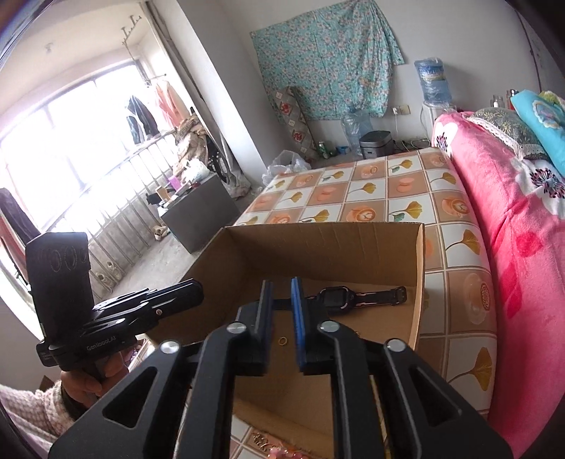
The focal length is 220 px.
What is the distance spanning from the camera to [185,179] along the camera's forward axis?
1.727 m

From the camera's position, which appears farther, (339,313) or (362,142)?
(362,142)

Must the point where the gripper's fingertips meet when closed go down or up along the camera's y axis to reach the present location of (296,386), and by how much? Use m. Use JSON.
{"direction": "down", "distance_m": 0.150}

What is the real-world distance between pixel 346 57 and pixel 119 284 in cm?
321.1

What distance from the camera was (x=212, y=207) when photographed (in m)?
1.658

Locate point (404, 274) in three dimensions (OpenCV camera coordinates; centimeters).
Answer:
(16.1, 5.3, 24.4)

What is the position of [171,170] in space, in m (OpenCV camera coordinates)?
(-1.434, -0.838, 2.539)

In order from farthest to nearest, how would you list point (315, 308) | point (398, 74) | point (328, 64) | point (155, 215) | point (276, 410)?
point (155, 215) > point (328, 64) > point (398, 74) > point (276, 410) > point (315, 308)

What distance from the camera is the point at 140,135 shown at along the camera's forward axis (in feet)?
6.204

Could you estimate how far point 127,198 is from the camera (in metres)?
2.091

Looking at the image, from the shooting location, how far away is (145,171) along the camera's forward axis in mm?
2234

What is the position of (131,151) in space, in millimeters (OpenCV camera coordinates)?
(-1766, -980, 2021)

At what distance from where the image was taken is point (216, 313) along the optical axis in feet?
1.086

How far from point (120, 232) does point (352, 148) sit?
2.662 m

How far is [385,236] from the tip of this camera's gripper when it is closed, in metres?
0.156

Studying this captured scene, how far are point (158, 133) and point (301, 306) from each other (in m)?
2.366

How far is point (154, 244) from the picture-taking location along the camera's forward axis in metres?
2.246

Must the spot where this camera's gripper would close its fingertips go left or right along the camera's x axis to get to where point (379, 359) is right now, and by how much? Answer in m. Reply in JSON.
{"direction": "right", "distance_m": 0.036}

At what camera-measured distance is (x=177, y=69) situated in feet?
4.379

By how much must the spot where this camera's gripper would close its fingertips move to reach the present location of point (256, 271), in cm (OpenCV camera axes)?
(-4.5, 3.5, 27.8)

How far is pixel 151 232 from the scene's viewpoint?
2.351 metres

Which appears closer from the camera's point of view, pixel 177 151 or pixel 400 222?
pixel 400 222

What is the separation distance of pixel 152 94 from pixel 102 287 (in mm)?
2323

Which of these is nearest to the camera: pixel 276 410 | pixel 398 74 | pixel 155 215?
pixel 276 410

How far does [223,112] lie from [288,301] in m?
1.812

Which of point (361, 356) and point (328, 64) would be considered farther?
point (328, 64)

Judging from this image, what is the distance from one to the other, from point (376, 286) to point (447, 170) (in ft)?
1.168
